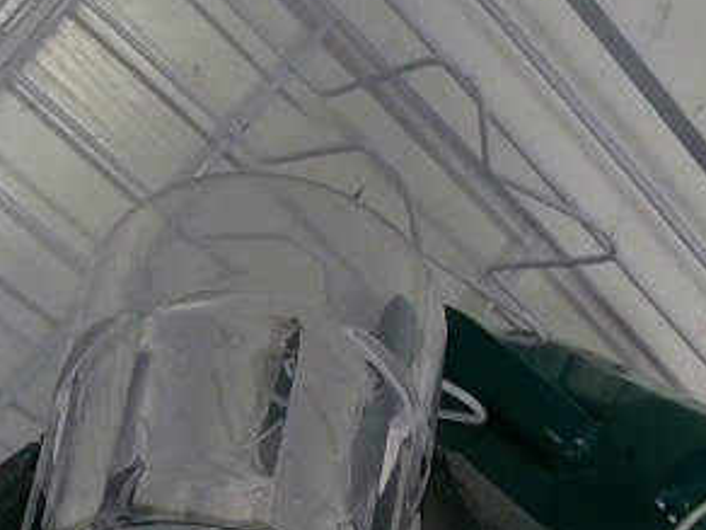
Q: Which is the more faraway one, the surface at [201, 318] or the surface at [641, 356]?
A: The surface at [641, 356]
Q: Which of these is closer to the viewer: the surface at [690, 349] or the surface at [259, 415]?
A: The surface at [259, 415]
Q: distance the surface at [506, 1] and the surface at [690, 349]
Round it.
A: 16 centimeters
